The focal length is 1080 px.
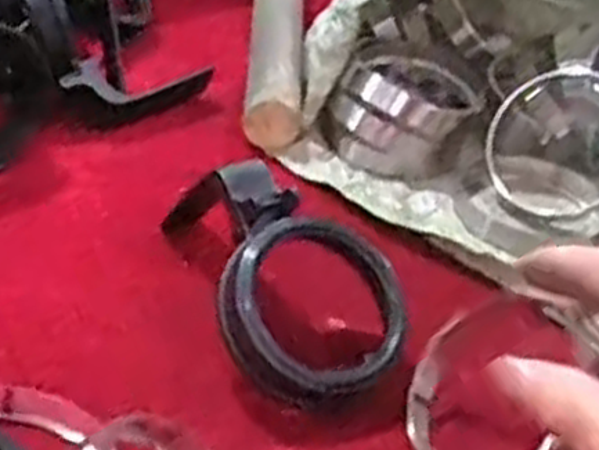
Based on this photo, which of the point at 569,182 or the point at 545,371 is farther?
the point at 569,182

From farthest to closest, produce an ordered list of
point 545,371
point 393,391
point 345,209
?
point 345,209 > point 393,391 > point 545,371

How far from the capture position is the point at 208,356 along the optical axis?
407mm

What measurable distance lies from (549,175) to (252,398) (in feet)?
0.797

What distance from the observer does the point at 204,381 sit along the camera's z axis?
1.300ft

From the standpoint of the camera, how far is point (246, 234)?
411 millimetres

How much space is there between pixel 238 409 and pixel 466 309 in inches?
4.14

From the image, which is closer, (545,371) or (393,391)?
(545,371)

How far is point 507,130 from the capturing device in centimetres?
59.0

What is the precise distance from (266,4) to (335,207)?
0.177 metres

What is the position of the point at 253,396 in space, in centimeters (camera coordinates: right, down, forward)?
(-1.7, 6.3, 39.2)

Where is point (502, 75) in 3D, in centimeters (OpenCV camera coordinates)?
(11.0, -8.1, 60.3)

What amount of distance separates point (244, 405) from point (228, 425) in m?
0.011

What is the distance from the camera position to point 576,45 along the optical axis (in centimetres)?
57.6

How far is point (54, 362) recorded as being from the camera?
0.402 m

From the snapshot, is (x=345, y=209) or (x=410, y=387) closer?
(x=410, y=387)

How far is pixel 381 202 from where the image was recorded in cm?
52.0

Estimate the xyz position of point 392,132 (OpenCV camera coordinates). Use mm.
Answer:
(46, -46, 550)

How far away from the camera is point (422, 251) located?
0.496 m

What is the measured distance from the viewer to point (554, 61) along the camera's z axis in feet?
1.873

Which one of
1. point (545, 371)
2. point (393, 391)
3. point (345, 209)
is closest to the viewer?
point (545, 371)

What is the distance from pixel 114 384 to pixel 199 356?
0.035m

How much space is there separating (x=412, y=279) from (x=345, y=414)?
4.00 inches
